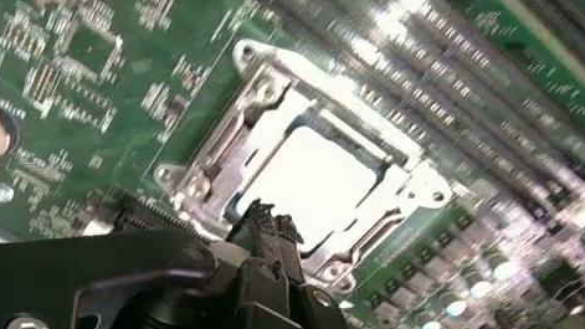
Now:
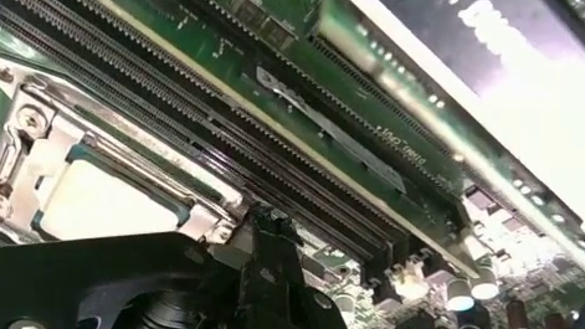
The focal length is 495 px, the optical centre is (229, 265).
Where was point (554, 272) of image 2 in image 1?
out of view
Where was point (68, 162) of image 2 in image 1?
[288, 132]
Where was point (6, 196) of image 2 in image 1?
[211, 178]
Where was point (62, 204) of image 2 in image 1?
[266, 179]
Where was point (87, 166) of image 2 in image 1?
[307, 133]
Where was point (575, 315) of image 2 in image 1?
out of view
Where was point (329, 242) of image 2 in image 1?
[502, 192]
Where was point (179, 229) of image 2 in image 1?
[372, 193]
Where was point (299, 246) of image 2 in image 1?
[468, 204]
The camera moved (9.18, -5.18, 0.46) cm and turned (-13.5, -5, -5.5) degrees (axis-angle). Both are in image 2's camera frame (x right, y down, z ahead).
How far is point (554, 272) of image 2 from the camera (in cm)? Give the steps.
Same point in image 1: out of view, so can't triangulate
Estimated depth: about 16.1 cm
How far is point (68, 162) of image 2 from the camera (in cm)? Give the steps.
Same point in image 1: (288, 132)
Lens distortion: small
Corrected for the turn = (288, 132) rotated by (13.5, 5, 5.5) degrees = (361, 2)
Disparity in x = 361 - 68 = 293 px
Pixels from centre = 361 - 229 = 132 px
Depth = (focal length * move right - pixels from centre * move ahead) / disparity = (495 * 9.18 - 132 * 0.46) / 293 = (4544.1 - 60.72) / 293 = 4483.38 / 293 = 15.3 cm
